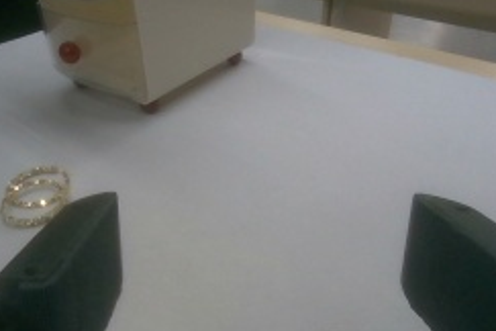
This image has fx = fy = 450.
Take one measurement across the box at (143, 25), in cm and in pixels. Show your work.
Physical size: about 19.5 cm
Endpoints: (43, 25), (254, 25)
Apparent size = 254 - 43 = 211 px
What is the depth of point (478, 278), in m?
0.08
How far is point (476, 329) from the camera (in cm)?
7.7
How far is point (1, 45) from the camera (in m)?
0.52
